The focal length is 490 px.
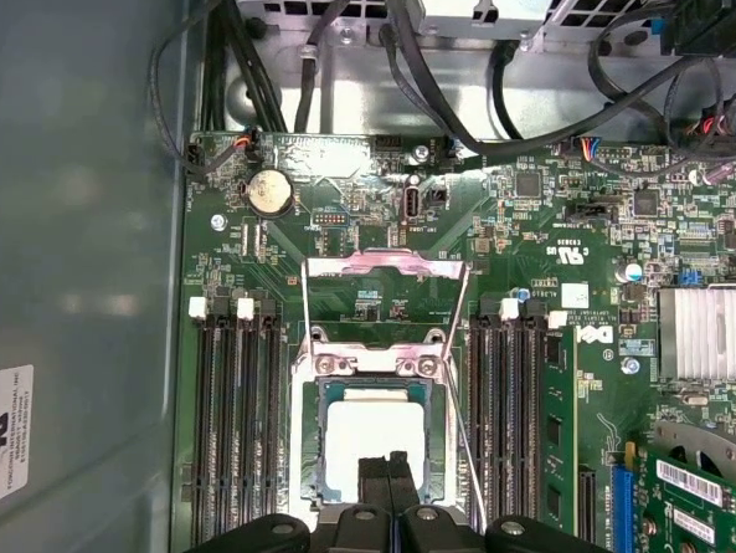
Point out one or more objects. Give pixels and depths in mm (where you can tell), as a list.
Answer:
- green card [694, 500]: 181 mm
- cpu cover [385, 264]

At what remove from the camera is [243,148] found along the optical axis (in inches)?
9.14

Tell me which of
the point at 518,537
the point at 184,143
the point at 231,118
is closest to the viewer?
the point at 518,537

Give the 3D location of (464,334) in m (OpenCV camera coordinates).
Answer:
(0.045, 0.027, 0.230)

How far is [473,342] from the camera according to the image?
0.228 metres

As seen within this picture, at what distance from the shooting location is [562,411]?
20.6cm

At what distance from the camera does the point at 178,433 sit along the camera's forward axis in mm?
219

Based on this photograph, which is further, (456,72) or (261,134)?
(456,72)

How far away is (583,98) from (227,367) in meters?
0.223

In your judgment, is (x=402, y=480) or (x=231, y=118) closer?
(x=402, y=480)

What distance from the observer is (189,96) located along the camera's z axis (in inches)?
9.25

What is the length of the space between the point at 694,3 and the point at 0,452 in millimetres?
261

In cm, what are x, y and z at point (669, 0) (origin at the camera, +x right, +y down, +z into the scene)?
(13.9, -12.7, 22.8)

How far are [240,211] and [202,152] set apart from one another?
32 millimetres

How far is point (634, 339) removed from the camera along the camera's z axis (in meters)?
0.235

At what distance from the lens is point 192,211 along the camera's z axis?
229 millimetres

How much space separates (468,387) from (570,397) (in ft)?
0.146

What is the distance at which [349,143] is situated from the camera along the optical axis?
236 millimetres
